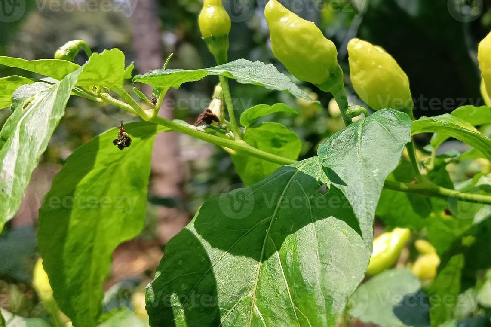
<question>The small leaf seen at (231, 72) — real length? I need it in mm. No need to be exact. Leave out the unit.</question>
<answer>41</answer>
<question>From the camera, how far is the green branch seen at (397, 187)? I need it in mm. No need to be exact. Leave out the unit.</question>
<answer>153</answer>
